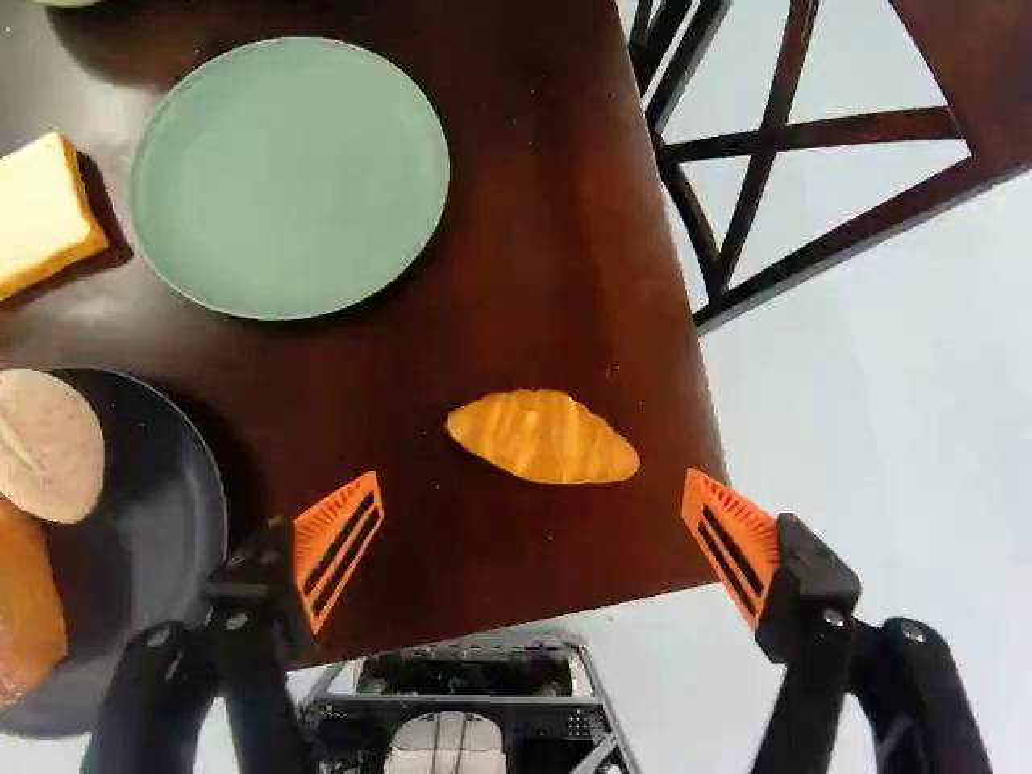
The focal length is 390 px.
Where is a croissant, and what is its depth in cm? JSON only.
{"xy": [544, 439], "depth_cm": 26.1}
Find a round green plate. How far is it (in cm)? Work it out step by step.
Pixel: (292, 178)
Opposite edges: (129, 178), (449, 178)
Apparent span = 449 - 129 = 320 px
Actual span ≈ 25.9 cm
Distance = focal length * actual span / apparent span = 390 * 25.9 / 320 = 31.6 cm
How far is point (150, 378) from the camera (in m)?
0.30
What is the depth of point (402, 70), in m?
0.35
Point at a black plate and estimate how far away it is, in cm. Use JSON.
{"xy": [139, 515], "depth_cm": 27.3}
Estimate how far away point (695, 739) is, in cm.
98.7
